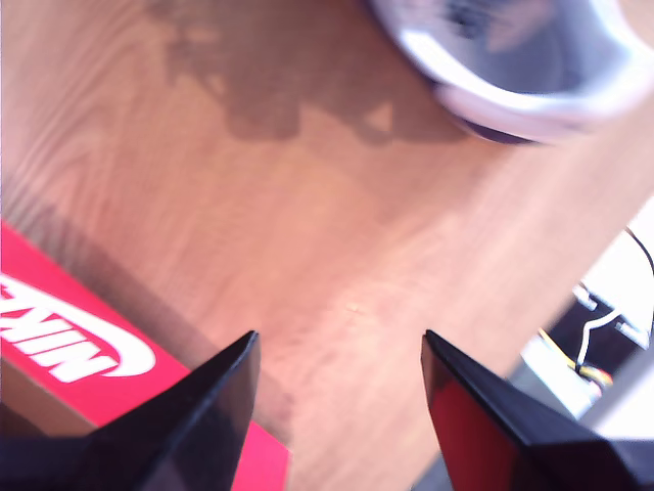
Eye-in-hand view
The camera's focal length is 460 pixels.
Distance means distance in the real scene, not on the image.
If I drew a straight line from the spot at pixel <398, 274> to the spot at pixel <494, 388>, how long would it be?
Roughly 185 mm.

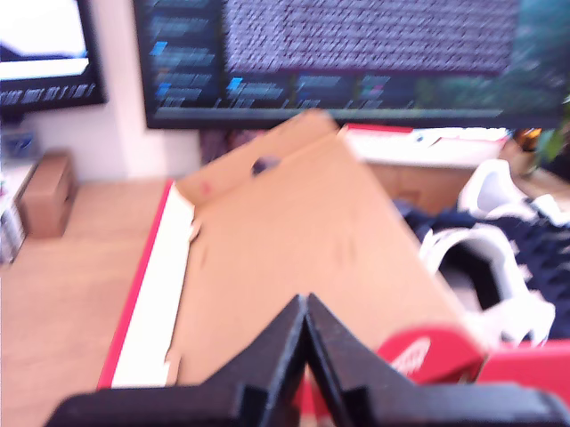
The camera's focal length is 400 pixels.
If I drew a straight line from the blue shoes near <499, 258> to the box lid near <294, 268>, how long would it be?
Roughly 159 mm.

